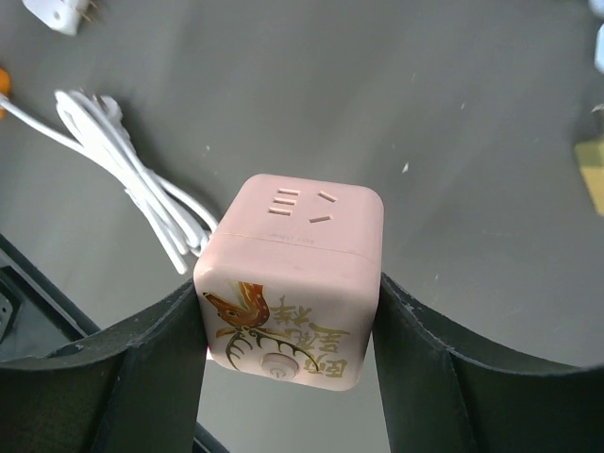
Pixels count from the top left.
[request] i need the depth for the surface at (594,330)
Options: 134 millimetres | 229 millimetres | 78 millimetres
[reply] 229 millimetres
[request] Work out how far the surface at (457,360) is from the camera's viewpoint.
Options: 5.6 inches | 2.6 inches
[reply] 2.6 inches
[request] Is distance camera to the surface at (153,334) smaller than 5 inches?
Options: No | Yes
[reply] Yes
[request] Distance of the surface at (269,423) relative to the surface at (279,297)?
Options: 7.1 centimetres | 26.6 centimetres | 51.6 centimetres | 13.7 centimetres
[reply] 26.6 centimetres
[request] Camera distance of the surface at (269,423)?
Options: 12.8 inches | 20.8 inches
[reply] 12.8 inches
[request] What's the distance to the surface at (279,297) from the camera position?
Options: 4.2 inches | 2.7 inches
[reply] 4.2 inches
